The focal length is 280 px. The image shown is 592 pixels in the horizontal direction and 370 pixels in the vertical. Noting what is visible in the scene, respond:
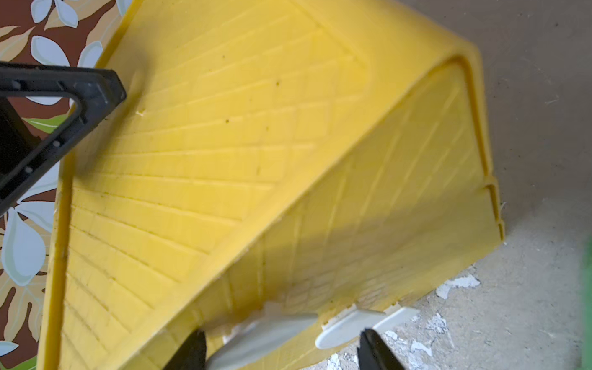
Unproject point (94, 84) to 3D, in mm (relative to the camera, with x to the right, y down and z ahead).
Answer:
(-92, -42, 123)

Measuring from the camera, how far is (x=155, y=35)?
0.145m

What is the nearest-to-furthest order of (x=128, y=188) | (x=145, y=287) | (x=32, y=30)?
(x=145, y=287)
(x=128, y=188)
(x=32, y=30)

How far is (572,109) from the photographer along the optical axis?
0.724 ft

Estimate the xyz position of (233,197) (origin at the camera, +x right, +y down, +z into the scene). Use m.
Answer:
(-0.017, 0.003, 0.075)

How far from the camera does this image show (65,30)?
18.57 inches

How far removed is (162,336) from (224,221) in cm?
3.7

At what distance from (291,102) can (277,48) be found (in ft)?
0.062

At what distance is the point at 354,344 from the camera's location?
264 mm

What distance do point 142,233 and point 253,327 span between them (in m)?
0.051

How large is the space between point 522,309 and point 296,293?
19.7 centimetres

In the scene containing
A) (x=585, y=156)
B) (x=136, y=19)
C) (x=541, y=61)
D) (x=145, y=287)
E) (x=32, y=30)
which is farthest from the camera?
(x=32, y=30)

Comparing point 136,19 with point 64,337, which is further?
point 136,19

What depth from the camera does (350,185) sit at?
6.3cm

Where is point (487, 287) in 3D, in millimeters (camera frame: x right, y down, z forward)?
(143, 72, 220)

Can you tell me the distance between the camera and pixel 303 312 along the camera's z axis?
0.381 ft

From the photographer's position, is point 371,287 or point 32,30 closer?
point 371,287

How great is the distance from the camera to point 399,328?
0.246 meters

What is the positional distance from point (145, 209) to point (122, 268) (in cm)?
2.3

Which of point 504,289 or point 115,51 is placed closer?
point 115,51

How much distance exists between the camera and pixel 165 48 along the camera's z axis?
13.2 cm

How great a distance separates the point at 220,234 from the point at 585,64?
296 millimetres

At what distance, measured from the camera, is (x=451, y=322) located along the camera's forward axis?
227 mm
